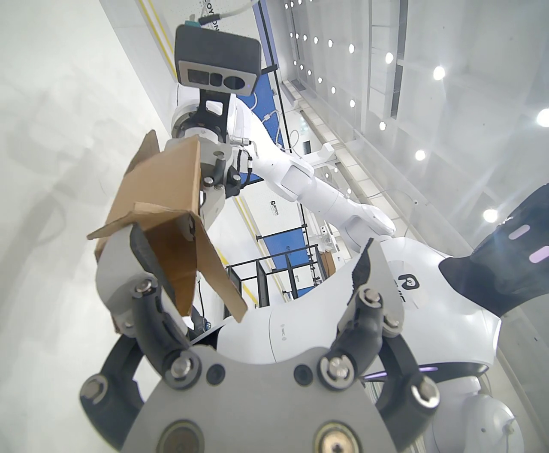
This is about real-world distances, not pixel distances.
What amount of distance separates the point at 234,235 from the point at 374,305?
116.55 inches

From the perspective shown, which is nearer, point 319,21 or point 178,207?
point 178,207

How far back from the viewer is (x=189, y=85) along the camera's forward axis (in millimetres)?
173

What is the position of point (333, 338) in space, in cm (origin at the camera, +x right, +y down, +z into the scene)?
(15.1, 23.3, 43.4)

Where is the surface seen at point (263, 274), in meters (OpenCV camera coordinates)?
(0.011, 0.492, 2.257)

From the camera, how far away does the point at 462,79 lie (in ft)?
8.69

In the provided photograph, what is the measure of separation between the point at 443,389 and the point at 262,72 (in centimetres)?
296.5

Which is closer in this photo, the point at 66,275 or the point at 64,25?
the point at 66,275

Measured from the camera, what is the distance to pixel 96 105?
1.114 feet

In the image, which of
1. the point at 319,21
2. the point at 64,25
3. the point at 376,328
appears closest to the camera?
the point at 376,328

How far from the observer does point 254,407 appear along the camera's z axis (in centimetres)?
5.0

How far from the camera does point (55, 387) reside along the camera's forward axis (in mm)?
186

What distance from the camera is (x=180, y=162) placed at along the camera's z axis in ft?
0.50

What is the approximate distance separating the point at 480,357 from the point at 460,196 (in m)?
4.34

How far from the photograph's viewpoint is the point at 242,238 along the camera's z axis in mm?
3353

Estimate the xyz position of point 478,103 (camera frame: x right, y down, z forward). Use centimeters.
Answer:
(302.9, -177.7, 257.9)

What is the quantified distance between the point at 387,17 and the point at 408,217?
12.425 feet

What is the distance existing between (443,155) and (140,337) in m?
4.73

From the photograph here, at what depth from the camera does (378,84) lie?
13.275ft

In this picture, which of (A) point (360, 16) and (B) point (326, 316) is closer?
(B) point (326, 316)

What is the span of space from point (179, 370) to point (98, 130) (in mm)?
434

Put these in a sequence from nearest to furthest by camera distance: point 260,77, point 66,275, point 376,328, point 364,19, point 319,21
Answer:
point 376,328 → point 66,275 → point 260,77 → point 364,19 → point 319,21

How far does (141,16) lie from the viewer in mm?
1829
